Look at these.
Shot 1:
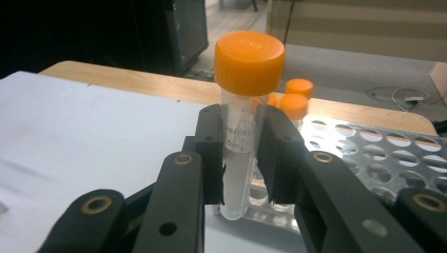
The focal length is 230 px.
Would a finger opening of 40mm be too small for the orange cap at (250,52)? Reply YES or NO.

NO.

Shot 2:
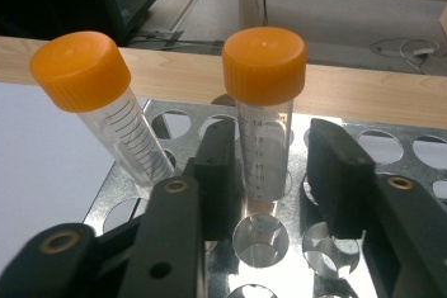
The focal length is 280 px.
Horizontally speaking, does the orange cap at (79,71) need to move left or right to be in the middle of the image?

right

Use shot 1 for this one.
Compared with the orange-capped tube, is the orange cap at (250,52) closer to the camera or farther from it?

closer

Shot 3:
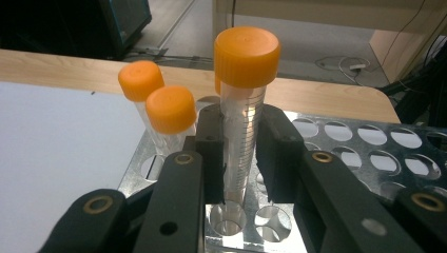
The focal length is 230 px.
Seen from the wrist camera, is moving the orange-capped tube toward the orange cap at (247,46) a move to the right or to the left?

right

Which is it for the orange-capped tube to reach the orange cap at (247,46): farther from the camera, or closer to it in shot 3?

closer

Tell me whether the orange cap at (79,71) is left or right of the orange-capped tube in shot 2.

left

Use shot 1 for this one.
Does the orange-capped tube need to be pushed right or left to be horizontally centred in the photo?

left

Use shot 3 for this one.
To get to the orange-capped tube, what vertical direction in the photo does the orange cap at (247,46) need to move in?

down

